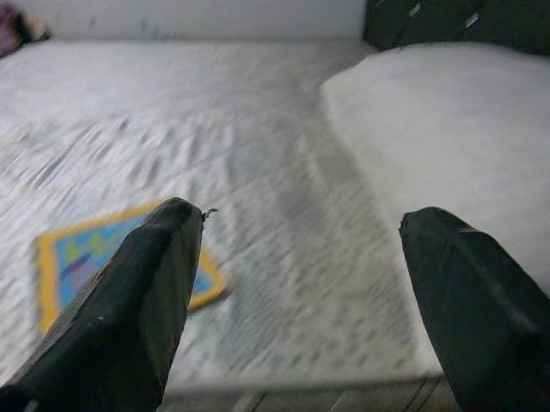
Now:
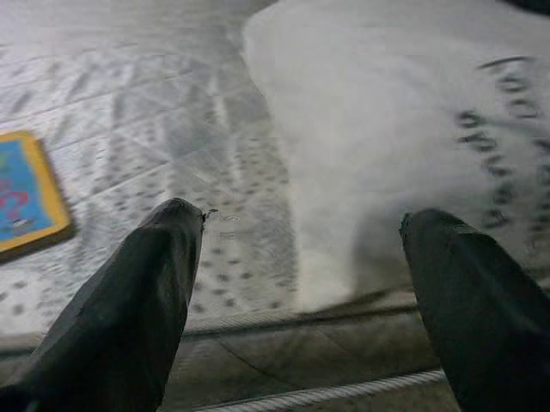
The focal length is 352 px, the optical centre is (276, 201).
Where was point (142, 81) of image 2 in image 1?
[243, 142]
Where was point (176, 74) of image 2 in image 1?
[270, 133]
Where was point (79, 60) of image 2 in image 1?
[188, 122]
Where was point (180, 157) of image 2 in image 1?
[293, 218]
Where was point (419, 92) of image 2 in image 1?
[524, 187]
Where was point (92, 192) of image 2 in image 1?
[233, 253]
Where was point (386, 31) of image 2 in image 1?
[483, 122]
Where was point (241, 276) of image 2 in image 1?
[368, 333]
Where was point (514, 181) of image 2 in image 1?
out of view
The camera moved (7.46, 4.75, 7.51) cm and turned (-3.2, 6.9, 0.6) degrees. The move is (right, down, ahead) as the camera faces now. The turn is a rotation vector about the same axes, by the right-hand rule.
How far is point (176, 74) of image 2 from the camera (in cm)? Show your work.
Same point in image 1: (270, 133)
Lens distortion: small
Corrected for the turn = (270, 133) rotated by (3.2, -6.9, -0.6) degrees = (226, 112)
Parallax in x = 226 - 176 = 50 px
Pixels from centre = 226 - 276 = -50 px
Depth = (focal length × move right - pixels from centre × move ahead) / parallax = (352 × 7.46 - (-50) × 7.51) / 50 = (2625.92 - (-375.5)) / 50 = 3001.42 / 50 = 60.0 cm
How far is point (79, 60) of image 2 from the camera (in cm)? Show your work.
Same point in image 1: (188, 122)
Lens distortion: small
Corrected for the turn = (188, 122) rotated by (3.2, -6.9, -0.6) degrees = (139, 99)
Parallax in x = 139 - 79 = 60 px
Pixels from centre = 139 - 276 = -137 px
Depth = (focal length × move right - pixels from centre × move ahead) / parallax = (352 × 7.46 - (-137) × 7.51) / 60 = (2625.92 - (-1028.87)) / 60 = 3654.79 / 60 = 60.9 cm
